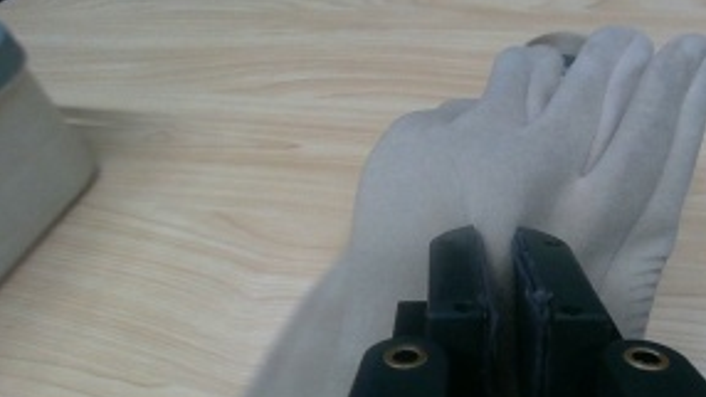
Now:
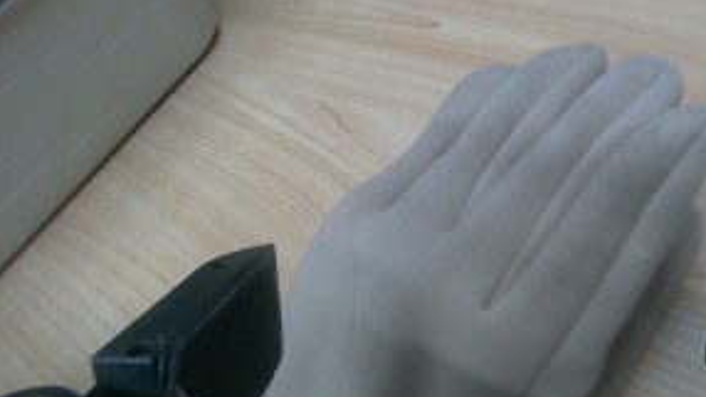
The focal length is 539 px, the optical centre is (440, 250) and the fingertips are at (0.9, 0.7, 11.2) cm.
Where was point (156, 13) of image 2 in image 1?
[47, 156]
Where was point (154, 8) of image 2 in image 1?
[45, 152]
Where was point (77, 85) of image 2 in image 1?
out of view
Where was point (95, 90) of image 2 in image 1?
out of view
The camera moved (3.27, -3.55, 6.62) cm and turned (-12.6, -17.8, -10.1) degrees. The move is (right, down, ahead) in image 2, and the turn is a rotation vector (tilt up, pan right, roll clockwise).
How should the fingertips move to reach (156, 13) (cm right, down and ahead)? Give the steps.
In image 1: (47, 156)
Lens distortion: small
Without the rotation = (47, 156) rotated by (12.6, 17.8, 10.1) degrees = (273, 2)
Shift in x = 273 − 156 = 117 px
Pixels from centre = 273 − 440 = -167 px
Depth = (focal length × move right − pixels from centre × move ahead) / shift = (539 × 3.27 − (-167) × 6.62) / 117 = (1762.53 − (-1105.54)) / 117 = 2868.07 / 117 = 24.5 cm
Right of the camera ≈ -13.1 cm
Down from the camera ≈ -10.9 cm
From the fingertips = (right, down, depth) − fingertips = (-13.1, -10.9, 24.5) − (0.9, 0.7, 11.2) = (-14.0, -11.6, 13.3) cm
If I closed now, would that point be between the fingertips? no
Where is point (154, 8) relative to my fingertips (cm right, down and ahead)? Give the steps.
In image 1: (45, 152)
Lens distortion: small
Without the rotation = (45, 152) rotated by (12.6, 17.8, 10.1) degrees = (272, -2)
Shift in x = 272 − 154 = 118 px
Pixels from centre = 272 − 440 = -168 px
Depth = (focal length × move right − pixels from centre × move ahead) / shift = (539 × 3.27 − (-168) × 6.62) / 118 = (1762.53 − (-1112.16)) / 118 = 2874.69 / 118 = 24.4 cm
Right of the camera ≈ -13.2 cm
Down from the camera ≈ -11.1 cm
From the fingertips = (right, down, depth) − fingertips = (-13.2, -11.1, 24.4) − (0.9, 0.7, 11.2) = (-14.1, -11.8, 13.2) cm
If I closed now, would that point be between the fingertips? no
